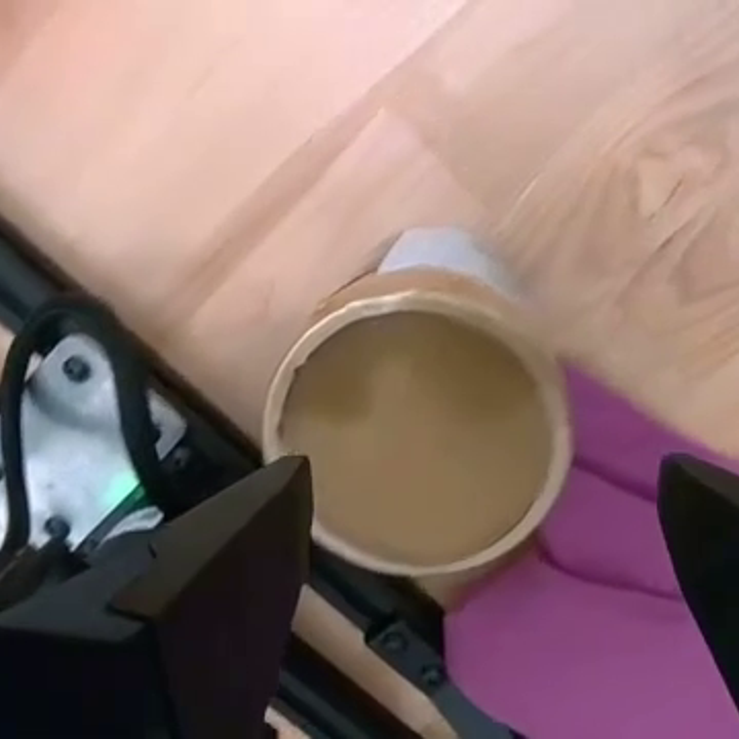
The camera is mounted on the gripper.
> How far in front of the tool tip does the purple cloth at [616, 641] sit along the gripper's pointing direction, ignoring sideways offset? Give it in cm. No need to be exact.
9
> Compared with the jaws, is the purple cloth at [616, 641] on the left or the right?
right
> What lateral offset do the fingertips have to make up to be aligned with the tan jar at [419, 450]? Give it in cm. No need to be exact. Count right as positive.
-1
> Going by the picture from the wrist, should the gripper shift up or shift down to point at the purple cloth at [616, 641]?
down
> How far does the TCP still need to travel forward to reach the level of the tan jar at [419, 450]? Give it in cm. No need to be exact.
2
